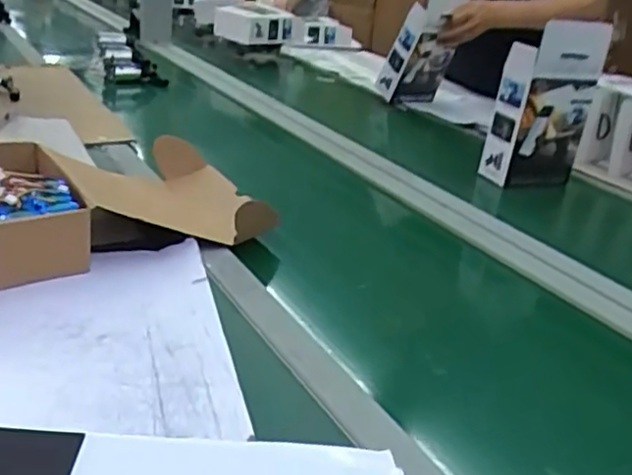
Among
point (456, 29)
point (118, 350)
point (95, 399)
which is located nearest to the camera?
point (95, 399)

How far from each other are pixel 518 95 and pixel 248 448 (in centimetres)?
73.9

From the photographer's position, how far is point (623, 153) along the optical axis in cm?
112.9

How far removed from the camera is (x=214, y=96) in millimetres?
1517

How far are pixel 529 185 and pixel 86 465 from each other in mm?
830

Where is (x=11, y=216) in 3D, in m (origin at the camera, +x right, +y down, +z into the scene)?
(-0.271, -0.019, 0.568)

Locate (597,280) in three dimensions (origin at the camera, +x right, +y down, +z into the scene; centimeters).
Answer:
(33.0, 5.0, 77.0)

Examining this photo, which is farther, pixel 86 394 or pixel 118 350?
pixel 118 350

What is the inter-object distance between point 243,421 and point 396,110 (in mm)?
1117

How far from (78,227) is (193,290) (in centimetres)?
12.2

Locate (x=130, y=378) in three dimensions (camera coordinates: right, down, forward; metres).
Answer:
(-0.144, 0.109, 0.500)

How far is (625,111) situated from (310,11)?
180.0 centimetres

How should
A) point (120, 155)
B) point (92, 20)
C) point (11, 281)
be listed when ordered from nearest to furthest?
point (11, 281), point (120, 155), point (92, 20)

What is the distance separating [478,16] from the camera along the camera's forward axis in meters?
1.374

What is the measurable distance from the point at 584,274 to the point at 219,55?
4.186ft

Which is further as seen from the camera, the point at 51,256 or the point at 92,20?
the point at 92,20

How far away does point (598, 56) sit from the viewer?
3.206ft

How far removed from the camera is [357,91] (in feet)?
5.336

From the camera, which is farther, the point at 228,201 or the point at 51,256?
the point at 228,201

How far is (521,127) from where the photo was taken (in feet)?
3.216

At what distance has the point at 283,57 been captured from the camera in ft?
6.262

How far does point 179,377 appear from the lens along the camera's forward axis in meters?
0.497

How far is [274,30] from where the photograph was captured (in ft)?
5.628
